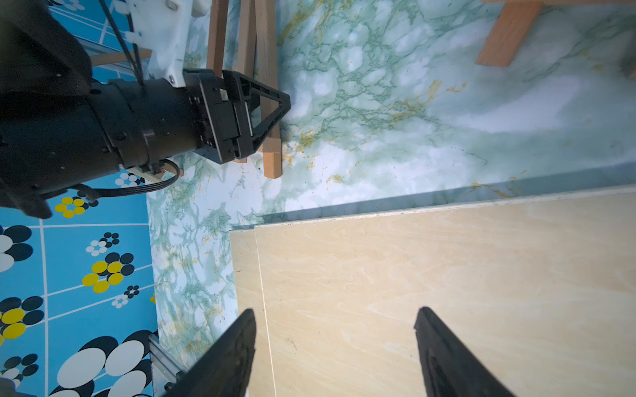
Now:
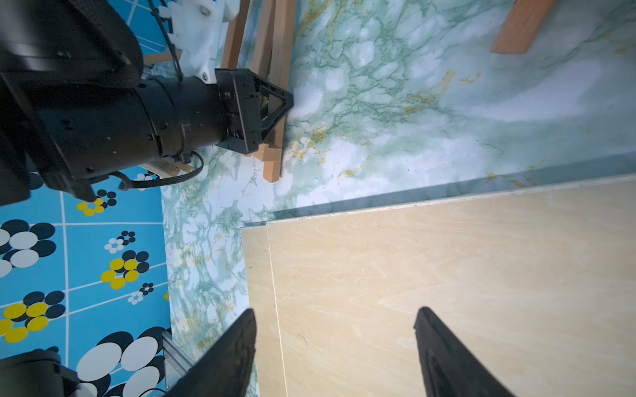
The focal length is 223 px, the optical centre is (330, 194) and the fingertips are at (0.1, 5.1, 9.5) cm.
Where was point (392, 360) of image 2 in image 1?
[379, 364]
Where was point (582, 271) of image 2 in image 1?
[559, 280]
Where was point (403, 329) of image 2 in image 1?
[390, 334]
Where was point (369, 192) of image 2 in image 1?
[357, 197]
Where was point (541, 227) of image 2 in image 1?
[521, 237]
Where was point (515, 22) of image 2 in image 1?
[500, 34]
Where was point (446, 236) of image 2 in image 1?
[432, 244]
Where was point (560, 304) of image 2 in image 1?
[539, 311]
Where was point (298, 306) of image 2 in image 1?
[287, 311]
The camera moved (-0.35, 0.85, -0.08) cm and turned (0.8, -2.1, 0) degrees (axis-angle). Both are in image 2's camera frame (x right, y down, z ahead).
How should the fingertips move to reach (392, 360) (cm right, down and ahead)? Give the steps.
Same point in image 1: (379, 364)
Lens distortion: small, but non-square pixels can throw off triangulation
Depth by eye ≈ 20.3 cm
Right of the camera ≈ 5.7 cm
Down from the camera ≈ 14.2 cm
From the fingertips = (right, down, depth) - fingertips = (5.7, 14.2, 20.3) - (0.1, 5.1, 9.5) = (5.6, 9.1, 10.8) cm
If I closed now, would that point be between the fingertips? no
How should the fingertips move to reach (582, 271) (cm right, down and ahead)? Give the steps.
Same point in image 1: (559, 280)
Lens distortion: small
Without the rotation = (559, 280) rotated by (-0.8, 2.1, 0) degrees = (578, 287)
Parallax in y = 287 - 271 = 16 px
Pixels from centre = 287 - 194 = 93 px
Depth = (focal length * move down - pixels from centre * move ahead) / parallax = (223 * 0.85 - 93 * (-0.08)) / 16 = (189.55 - (-7.44)) / 16 = 196.99 / 16 = 12.3 cm
Right of the camera ≈ 14.0 cm
Down from the camera ≈ 4.0 cm
From the fingertips = (right, down, depth) - fingertips = (14.0, 4.0, 12.3) - (0.1, 5.1, 9.5) = (13.9, -1.1, 2.8) cm
If I closed now, would that point be between the fingertips? no
